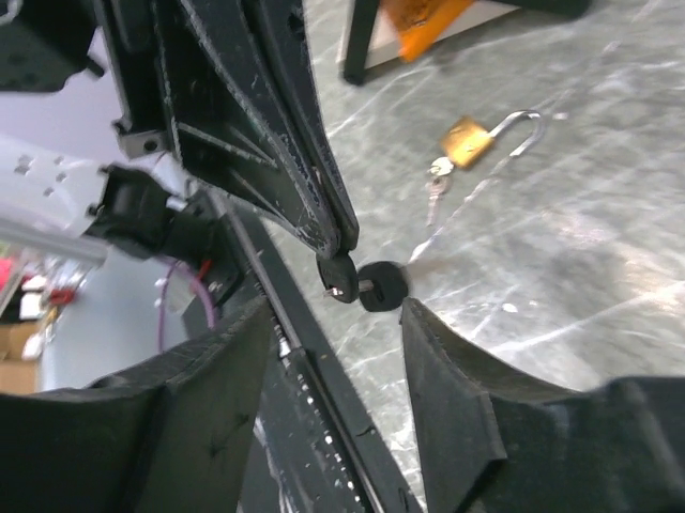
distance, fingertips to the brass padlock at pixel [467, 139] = 23 centimeters
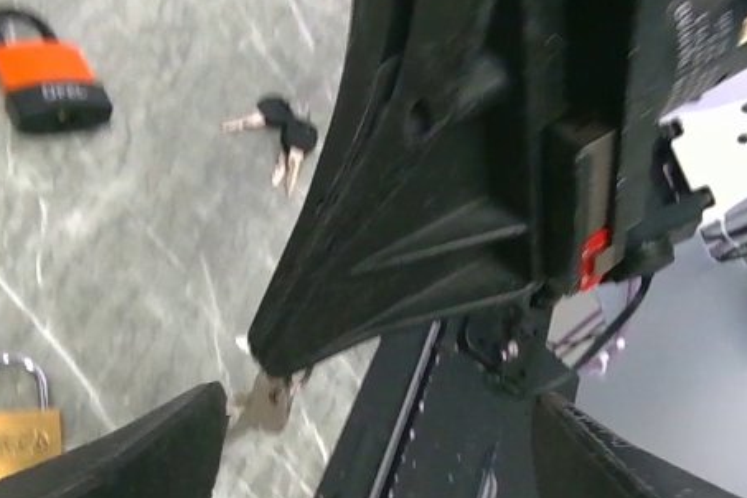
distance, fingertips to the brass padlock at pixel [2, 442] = 19 centimeters
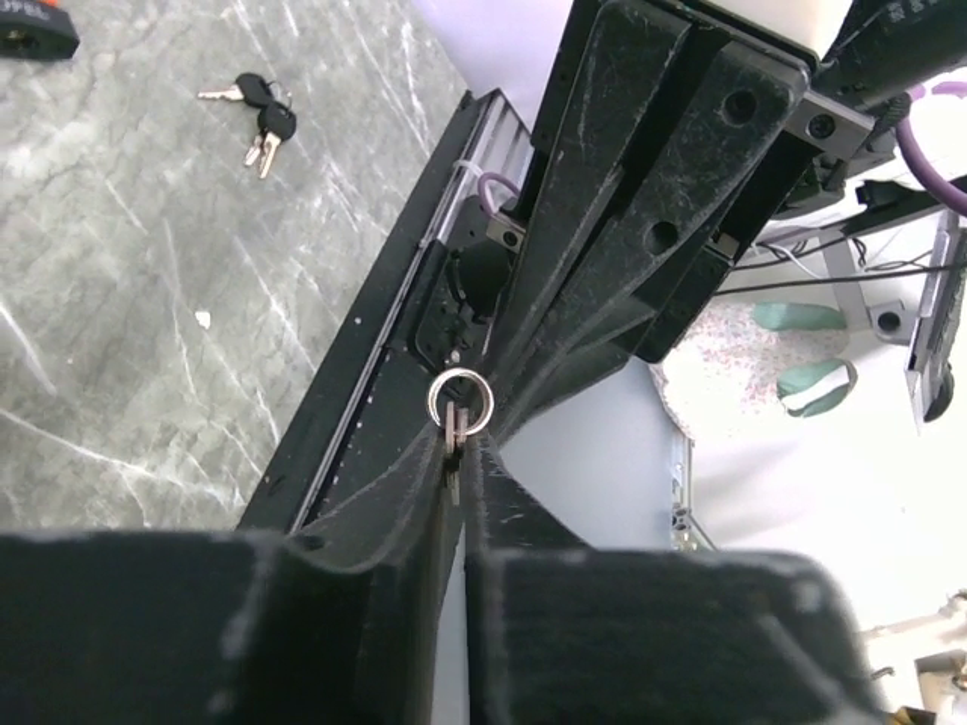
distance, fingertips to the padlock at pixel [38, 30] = 28 centimeters
